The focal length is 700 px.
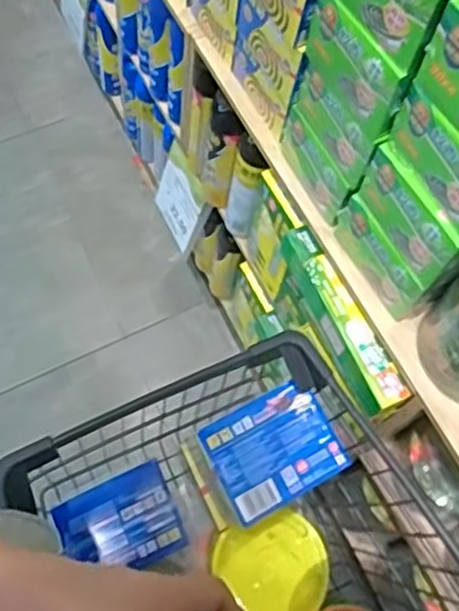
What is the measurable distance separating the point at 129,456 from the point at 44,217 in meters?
0.959

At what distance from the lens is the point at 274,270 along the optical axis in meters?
1.106

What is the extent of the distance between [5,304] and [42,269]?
12.4 cm

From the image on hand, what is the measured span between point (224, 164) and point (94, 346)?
71.6cm

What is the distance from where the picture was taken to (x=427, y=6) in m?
0.539

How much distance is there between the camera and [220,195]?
1.257 m

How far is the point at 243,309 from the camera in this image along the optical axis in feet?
5.085

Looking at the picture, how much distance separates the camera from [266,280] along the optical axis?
45.79 inches

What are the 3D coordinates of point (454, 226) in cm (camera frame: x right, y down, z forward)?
(21.4, -7.9, 67.0)

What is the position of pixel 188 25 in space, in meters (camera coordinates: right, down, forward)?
(-0.063, -0.435, 1.020)

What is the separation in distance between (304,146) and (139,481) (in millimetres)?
458

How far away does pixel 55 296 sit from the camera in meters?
1.728

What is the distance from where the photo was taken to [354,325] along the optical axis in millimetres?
902

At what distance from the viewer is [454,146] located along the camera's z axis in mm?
612

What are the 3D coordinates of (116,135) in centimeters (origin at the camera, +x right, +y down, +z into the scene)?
(-31.1, -47.3, 185.3)

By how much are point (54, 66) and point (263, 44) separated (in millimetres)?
1233

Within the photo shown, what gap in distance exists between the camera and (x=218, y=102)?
1.016 m

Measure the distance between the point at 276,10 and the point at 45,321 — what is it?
113.4cm
